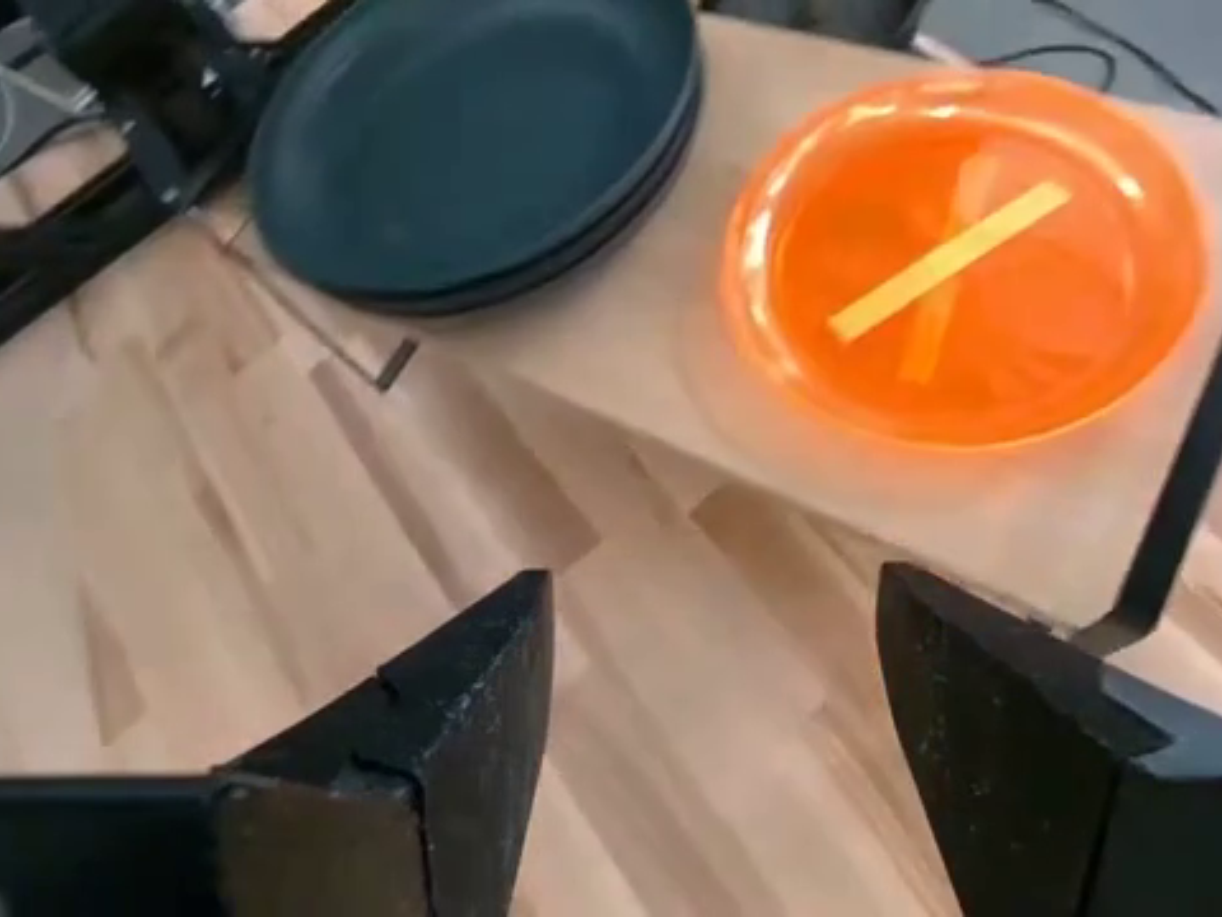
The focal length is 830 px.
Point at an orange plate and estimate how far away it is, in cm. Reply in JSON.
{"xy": [968, 243], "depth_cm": 29.7}
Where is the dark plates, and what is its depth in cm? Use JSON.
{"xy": [487, 128], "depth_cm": 35.2}
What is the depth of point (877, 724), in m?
0.379
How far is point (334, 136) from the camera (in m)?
0.361
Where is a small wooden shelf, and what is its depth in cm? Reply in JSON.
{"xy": [650, 419], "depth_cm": 30.4}
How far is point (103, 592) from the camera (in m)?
0.518
